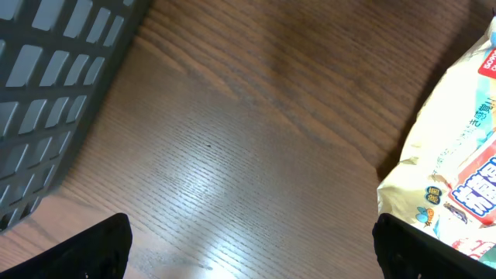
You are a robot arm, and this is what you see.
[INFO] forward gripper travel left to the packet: 11 centimeters
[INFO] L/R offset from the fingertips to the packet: 16 centimeters to the right
